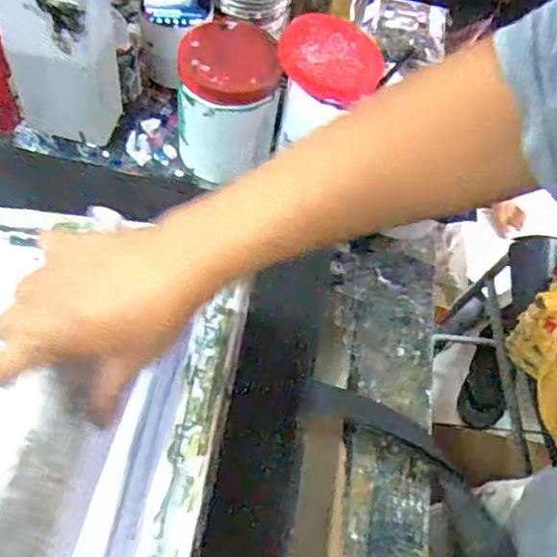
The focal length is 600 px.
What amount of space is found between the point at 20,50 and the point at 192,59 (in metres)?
0.174

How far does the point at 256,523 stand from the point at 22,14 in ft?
1.599

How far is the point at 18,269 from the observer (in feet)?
1.732

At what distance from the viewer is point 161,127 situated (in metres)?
0.688

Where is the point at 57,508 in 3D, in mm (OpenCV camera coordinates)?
(-130, 135, 360)

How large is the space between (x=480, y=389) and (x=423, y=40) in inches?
32.00

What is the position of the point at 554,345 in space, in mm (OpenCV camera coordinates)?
(357, 85, 829)

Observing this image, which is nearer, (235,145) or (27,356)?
(27,356)

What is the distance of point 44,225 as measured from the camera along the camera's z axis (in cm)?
52.0

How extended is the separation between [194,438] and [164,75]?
1.423 ft

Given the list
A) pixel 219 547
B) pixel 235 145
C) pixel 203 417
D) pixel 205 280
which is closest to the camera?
pixel 205 280

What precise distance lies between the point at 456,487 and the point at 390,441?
0.213ft

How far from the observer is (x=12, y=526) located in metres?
0.325

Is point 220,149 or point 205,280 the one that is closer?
point 205,280

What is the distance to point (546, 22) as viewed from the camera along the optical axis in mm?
301

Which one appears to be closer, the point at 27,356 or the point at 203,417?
the point at 27,356

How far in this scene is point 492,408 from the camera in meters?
1.371

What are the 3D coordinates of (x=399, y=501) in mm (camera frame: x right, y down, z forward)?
(102, 190, 549)

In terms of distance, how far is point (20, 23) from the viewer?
0.521 metres

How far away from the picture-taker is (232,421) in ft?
1.800

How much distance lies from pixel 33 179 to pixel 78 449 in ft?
1.260

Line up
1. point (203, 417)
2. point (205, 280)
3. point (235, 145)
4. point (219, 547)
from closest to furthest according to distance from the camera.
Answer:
1. point (205, 280)
2. point (203, 417)
3. point (219, 547)
4. point (235, 145)

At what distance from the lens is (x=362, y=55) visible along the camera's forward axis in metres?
0.578
